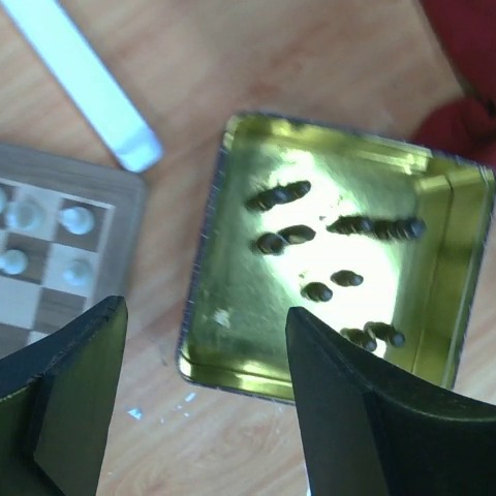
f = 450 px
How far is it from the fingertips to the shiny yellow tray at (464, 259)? 21.8 centimetres
